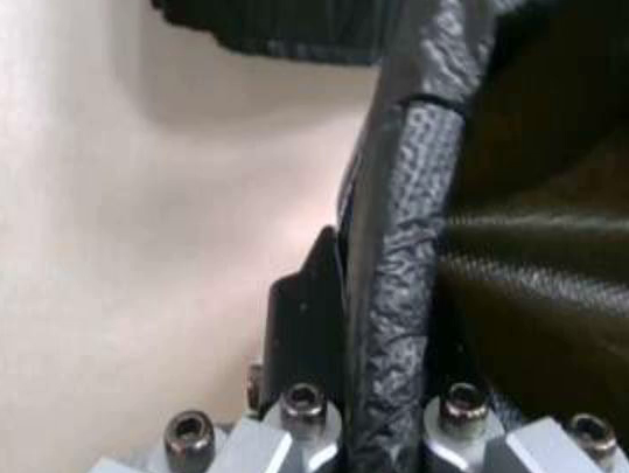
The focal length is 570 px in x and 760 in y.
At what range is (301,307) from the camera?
122mm

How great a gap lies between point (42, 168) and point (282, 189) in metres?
0.130

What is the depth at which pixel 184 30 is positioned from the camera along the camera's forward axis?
286 millimetres

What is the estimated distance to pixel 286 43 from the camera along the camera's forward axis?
0.245 meters

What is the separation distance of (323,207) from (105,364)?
0.495ft

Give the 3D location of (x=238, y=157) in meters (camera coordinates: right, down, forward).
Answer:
(-0.043, -0.033, 0.319)

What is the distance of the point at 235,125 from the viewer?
31.1 cm

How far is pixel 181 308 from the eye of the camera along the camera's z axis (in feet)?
1.123

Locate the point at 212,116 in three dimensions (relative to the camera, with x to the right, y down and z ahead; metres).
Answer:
(-0.055, -0.048, 0.306)

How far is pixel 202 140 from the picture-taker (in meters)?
0.309

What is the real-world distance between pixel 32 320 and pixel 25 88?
102mm

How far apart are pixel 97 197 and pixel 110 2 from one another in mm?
78

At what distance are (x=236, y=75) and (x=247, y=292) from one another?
0.103m

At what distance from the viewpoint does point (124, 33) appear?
0.910 ft

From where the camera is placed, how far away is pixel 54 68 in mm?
273

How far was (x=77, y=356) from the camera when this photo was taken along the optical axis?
333 millimetres

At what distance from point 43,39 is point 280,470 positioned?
24.1 cm

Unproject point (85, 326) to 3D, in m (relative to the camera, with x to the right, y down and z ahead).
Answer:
(-0.134, 0.040, 0.328)
